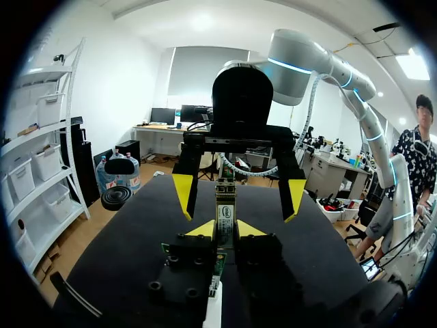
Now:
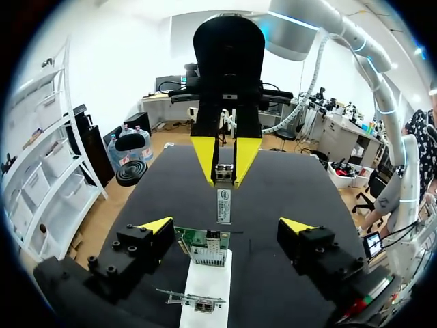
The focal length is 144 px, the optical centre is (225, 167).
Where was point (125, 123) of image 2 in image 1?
[116, 147]
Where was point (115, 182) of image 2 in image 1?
[99, 204]
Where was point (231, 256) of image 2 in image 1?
[222, 288]
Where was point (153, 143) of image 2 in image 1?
[141, 173]
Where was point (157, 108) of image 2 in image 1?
[149, 139]
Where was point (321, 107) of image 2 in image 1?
[310, 146]
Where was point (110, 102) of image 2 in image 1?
[106, 123]
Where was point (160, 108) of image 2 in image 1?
[152, 140]
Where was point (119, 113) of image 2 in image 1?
[113, 136]
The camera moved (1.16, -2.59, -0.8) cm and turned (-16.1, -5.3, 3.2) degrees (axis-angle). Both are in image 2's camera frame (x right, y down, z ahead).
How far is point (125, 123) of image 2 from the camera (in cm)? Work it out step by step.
Match in image 1: (116, 147)
Lens distortion: too large to triangulate
Depth ≈ 182.0 cm
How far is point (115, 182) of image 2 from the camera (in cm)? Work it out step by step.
Match in image 1: (99, 204)
Lens distortion: too large to triangulate
Depth ≈ 143.2 cm
